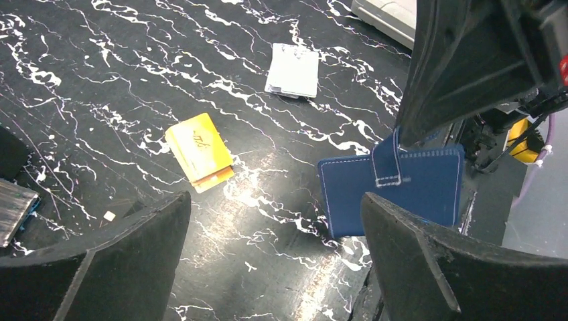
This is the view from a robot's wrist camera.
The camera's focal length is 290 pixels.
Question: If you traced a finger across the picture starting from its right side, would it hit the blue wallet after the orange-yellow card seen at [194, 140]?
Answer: no

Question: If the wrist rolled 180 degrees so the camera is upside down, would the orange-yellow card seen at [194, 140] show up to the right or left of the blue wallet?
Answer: right

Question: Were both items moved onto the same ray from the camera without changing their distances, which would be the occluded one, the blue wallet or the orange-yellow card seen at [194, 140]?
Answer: the orange-yellow card

